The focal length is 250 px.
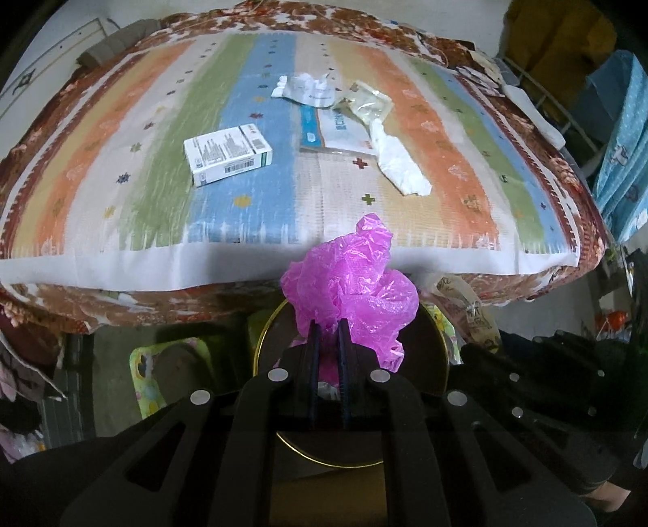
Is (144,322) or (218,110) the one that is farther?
(144,322)

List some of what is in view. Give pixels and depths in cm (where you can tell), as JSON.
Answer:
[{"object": "white medicine box", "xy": [228, 155], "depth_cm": 25.1}, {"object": "clear wrapper", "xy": [371, 106]}, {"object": "blue-white packet", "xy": [332, 132], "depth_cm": 32.9}, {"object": "striped cover", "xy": [121, 162]}, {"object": "crumpled pink plastic bag", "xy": [352, 284], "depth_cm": 12.8}]

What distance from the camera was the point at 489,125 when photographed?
0.509 m

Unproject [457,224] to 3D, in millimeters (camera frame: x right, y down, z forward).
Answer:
(184, -54, 307)

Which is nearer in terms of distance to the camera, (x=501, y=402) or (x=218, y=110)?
(x=501, y=402)

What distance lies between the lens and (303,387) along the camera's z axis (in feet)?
0.242

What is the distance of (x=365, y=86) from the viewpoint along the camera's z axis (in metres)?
0.299

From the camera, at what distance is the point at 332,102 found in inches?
13.47

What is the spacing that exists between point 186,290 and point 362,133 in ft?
1.048

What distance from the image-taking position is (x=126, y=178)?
0.245 meters

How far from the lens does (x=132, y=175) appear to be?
0.817ft

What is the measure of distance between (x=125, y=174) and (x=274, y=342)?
30.6 centimetres

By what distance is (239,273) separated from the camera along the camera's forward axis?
0.257m

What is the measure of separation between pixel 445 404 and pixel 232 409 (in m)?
0.067

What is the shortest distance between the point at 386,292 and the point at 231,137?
10.33 inches

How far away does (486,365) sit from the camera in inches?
4.96

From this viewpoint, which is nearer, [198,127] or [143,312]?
[198,127]

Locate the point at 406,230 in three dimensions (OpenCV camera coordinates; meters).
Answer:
(0.099, -0.039, 0.286)
